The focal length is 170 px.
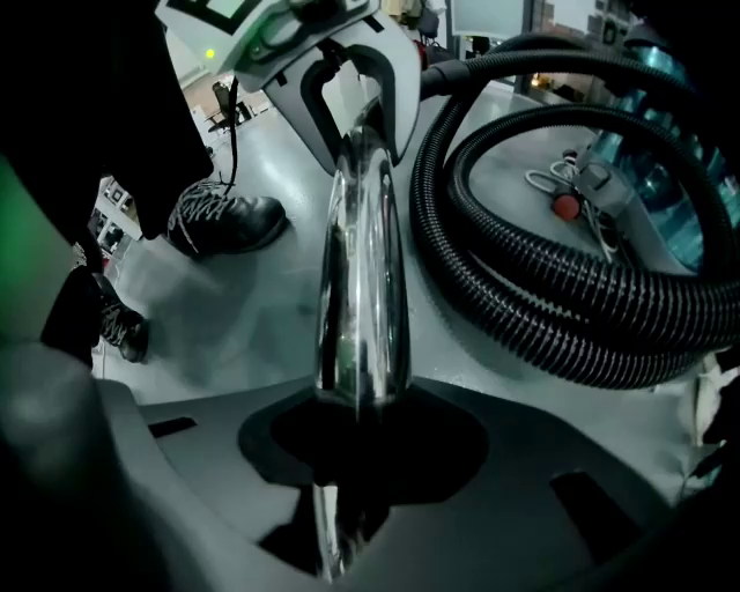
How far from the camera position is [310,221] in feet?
0.75

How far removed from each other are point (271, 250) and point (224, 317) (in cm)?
11.0

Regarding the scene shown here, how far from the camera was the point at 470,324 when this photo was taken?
14.5 centimetres

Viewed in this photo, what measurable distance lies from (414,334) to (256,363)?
6.46 inches

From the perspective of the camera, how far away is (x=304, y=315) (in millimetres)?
173

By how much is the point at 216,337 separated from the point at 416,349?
0.791 ft

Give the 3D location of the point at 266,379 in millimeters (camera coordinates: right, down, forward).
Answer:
(-99, 91, 150)

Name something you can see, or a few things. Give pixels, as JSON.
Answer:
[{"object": "hose", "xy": [544, 302]}, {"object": "tube", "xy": [361, 267]}]

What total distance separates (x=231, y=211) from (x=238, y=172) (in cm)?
32.0

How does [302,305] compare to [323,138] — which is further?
[302,305]

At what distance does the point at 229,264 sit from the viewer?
9.03 inches

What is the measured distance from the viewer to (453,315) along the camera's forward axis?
0.15 m

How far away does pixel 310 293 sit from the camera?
18.2cm

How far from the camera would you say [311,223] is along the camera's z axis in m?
0.23

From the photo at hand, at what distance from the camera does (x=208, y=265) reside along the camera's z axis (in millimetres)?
239

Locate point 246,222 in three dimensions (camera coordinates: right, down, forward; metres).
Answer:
(-0.164, -0.093, 0.206)

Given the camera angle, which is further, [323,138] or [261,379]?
[261,379]

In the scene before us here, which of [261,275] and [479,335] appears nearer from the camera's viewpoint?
[479,335]
